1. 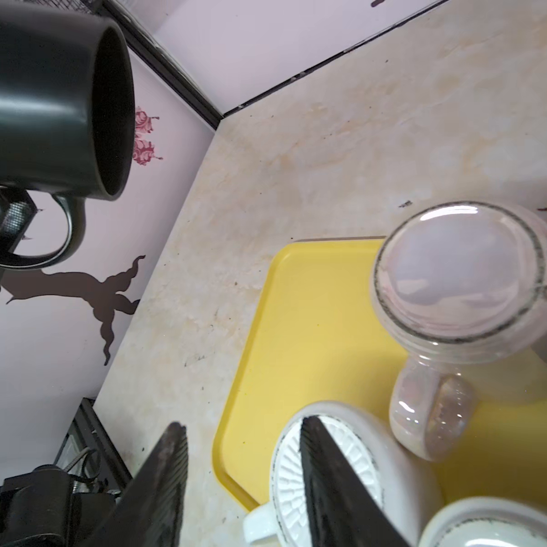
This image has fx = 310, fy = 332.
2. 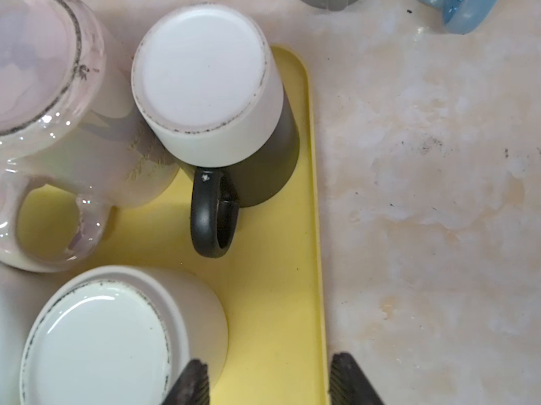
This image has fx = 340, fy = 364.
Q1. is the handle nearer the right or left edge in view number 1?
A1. right

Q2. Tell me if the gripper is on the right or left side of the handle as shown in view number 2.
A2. right

